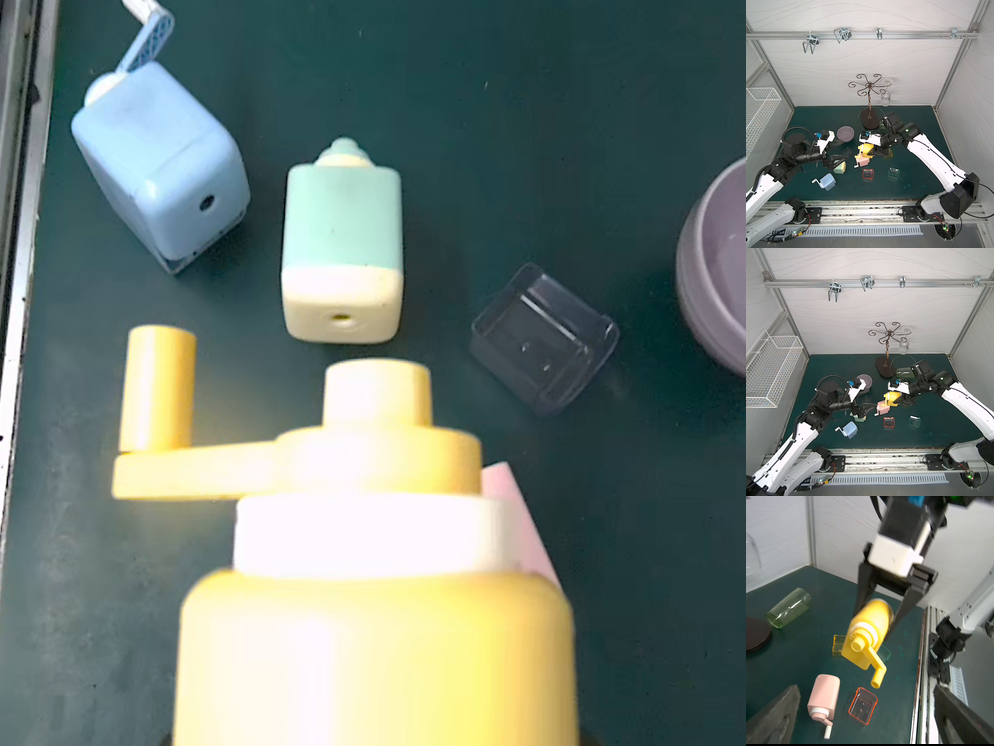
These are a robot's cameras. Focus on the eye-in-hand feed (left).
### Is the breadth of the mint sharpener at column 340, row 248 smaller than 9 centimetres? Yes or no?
Yes.

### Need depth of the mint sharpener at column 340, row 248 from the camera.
306 millimetres.

